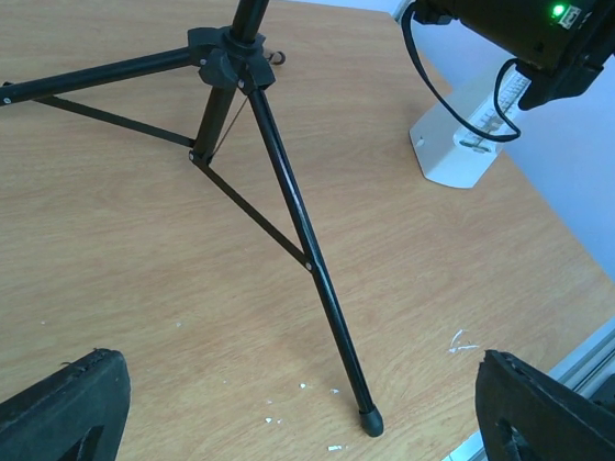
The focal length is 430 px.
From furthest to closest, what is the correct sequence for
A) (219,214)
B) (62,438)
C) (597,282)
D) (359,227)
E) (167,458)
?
(597,282) → (359,227) → (219,214) → (167,458) → (62,438)

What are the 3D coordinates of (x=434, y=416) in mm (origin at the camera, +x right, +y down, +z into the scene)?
(121, 177, 413)

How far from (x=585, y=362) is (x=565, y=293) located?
3.88 inches

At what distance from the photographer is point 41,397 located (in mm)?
71

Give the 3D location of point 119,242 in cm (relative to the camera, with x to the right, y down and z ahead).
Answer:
(-16.7, 1.0, 37.7)

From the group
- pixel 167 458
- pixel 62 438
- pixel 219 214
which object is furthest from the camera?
pixel 219 214

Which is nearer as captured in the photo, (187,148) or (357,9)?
(187,148)

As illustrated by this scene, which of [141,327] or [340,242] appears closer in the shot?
[141,327]

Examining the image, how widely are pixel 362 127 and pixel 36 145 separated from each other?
0.413 m

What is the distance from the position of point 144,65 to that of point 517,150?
2.296 ft

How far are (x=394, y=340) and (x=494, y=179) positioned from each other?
1.272ft

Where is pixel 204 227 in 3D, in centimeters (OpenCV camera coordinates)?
(-10.1, -0.3, 42.2)

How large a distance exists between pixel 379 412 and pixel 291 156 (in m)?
0.302

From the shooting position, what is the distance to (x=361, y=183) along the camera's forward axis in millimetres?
555

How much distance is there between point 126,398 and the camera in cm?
9.8

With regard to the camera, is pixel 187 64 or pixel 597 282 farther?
pixel 597 282

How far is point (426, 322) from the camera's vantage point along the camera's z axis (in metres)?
0.473

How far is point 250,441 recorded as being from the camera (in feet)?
1.093

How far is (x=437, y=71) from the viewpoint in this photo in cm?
83.7

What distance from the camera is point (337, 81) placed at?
665mm

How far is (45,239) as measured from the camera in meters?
0.351

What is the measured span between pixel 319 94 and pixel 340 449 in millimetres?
466

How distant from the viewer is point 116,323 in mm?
340
